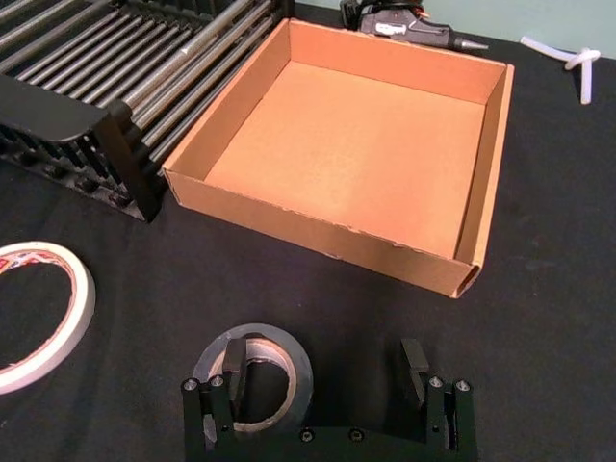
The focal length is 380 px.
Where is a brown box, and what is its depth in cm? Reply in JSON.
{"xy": [349, 144], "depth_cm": 30.6}
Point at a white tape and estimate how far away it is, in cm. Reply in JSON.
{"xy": [15, 255], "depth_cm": 24.6}
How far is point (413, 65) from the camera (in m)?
0.331
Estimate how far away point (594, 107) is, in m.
0.331
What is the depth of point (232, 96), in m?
0.291
